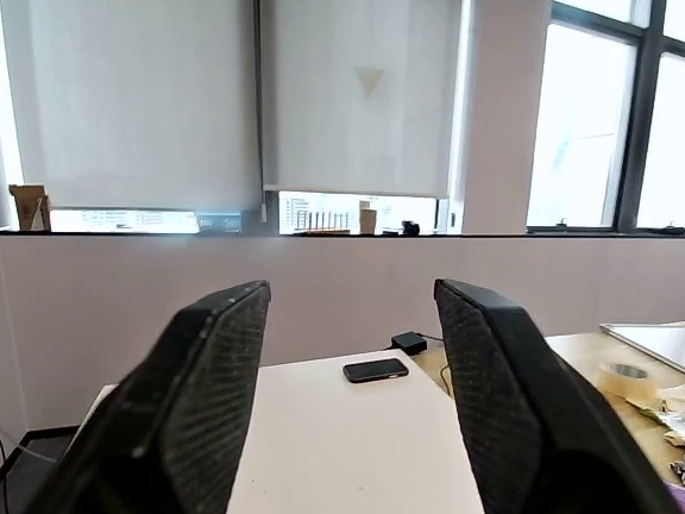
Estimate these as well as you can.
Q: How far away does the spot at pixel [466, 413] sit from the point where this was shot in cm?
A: 7.4
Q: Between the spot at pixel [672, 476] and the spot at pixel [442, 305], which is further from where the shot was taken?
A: spot at pixel [672, 476]
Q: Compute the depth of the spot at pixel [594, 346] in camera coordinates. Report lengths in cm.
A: 107.7
